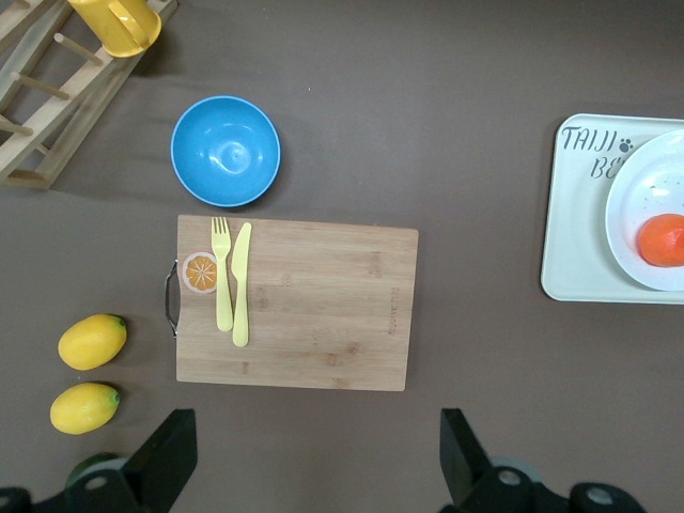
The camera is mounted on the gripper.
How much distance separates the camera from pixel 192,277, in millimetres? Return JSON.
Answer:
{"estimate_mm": 570}
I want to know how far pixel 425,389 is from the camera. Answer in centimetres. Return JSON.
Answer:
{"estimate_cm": 62.3}
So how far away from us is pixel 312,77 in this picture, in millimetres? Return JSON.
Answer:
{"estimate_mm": 559}
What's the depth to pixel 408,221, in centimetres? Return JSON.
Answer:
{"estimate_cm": 59.0}
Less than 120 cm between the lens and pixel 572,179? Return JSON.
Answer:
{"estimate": true}
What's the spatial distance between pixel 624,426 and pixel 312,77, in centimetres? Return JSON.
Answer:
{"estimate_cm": 70.8}
